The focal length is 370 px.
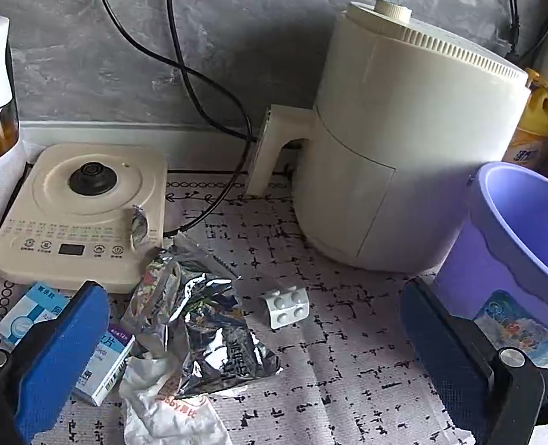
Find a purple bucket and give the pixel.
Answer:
[544,253]

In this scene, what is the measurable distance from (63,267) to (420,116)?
33.4 cm

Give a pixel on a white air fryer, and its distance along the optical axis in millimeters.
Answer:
(407, 157), 304 millimeters

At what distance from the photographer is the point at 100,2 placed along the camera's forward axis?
33.1cm

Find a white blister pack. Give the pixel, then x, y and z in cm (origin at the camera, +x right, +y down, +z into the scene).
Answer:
(285, 309), at (1.1, 7.8, 32.3)

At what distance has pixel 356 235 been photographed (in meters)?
0.36

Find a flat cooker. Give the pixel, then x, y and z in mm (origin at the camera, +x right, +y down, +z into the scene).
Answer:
(86, 205), at (-196, -14, 350)

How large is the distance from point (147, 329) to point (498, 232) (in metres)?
0.27

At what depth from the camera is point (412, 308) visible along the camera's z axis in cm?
10.7

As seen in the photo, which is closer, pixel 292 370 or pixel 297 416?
pixel 297 416

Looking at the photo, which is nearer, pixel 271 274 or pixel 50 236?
pixel 50 236

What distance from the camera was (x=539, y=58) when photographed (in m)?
0.50

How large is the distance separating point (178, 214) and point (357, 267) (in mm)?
213

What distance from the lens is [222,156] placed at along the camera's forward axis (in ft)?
1.61

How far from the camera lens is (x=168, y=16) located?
1.180 ft

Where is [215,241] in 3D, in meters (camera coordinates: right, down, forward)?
(-0.063, 0.021, 0.395)

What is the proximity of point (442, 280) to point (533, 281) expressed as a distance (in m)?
0.12

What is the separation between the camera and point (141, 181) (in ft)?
1.31

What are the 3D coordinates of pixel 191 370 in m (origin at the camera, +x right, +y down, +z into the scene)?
(-0.057, 0.108, 0.245)

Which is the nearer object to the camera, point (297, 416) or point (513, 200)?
point (297, 416)

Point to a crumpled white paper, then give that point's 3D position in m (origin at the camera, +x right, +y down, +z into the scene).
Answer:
(175,425), at (-0.067, 0.149, 0.228)

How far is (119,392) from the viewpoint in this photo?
23.8 cm

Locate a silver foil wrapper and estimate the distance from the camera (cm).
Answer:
(205, 324), 26.1 cm
